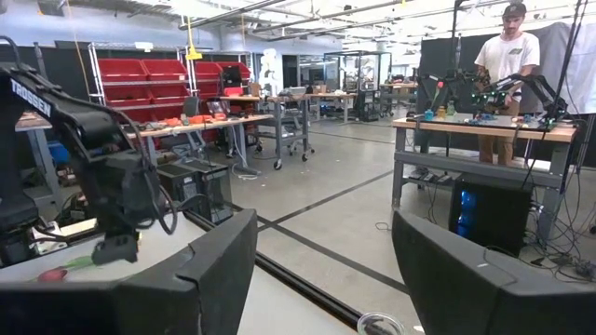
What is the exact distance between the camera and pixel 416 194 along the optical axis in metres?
3.021

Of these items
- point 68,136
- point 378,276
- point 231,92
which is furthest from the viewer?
point 231,92

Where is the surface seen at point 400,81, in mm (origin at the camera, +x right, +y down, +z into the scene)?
(1809, -1558, 5346)

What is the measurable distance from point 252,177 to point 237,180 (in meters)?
0.208

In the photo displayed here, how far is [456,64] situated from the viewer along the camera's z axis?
3.289 meters

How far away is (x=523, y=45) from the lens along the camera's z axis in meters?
2.548

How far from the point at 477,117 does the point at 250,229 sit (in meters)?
2.822

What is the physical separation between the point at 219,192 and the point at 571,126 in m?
2.700

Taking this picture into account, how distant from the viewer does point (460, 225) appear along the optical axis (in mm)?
2225

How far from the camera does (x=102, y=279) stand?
60.3 centimetres

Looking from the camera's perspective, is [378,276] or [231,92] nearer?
[378,276]

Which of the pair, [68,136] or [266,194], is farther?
[266,194]

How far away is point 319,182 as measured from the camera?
11.570ft

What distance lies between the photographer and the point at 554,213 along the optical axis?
6.667 ft

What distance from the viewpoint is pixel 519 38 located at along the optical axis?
2.563m

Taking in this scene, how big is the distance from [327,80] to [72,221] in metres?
4.655

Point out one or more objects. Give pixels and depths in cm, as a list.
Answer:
- person [512,56]: 259.8 cm

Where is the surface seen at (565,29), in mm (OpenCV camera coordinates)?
(2618, -1372, 2931)
